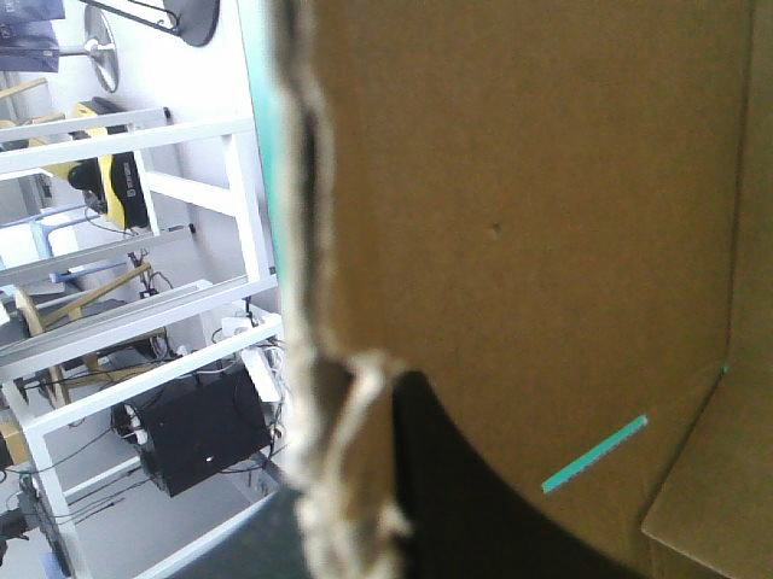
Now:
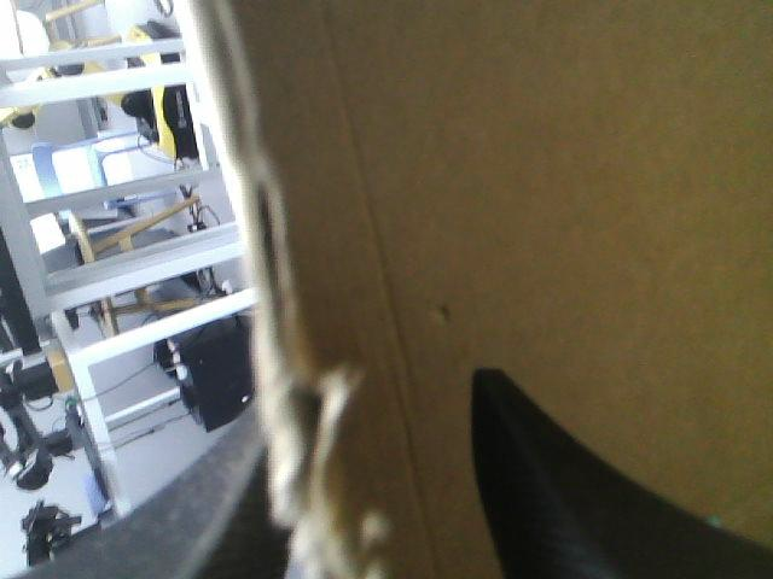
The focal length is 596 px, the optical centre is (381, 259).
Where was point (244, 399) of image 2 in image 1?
[209, 459]
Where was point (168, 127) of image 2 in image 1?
[116, 197]
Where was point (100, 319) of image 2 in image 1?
[50, 393]
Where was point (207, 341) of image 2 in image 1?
[167, 403]
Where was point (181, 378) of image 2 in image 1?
[141, 442]
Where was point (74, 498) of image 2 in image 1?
[32, 577]
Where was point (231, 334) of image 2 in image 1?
[192, 394]
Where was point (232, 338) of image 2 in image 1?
[193, 397]
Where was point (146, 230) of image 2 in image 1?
[95, 301]
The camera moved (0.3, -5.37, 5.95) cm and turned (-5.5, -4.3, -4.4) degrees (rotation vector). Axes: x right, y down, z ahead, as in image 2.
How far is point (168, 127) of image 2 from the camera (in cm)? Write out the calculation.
In image 1: (116, 197)
Lens distortion: small
Corrected for the turn = (116, 197) rotated by (5.5, 4.3, 4.4) degrees = (172, 123)
Parallax in x = 172 − 168 = 4 px, too small to triangulate
Estimated depth ≈ 336.6 cm
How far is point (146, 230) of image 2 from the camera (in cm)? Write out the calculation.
In image 1: (95, 301)
Lens distortion: small
Corrected for the turn = (95, 301) rotated by (5.5, 4.3, 4.4) degrees = (148, 224)
Parallax in y = 224 − 230 = -6 px, too small to triangulate
Estimated depth ≈ 356.4 cm
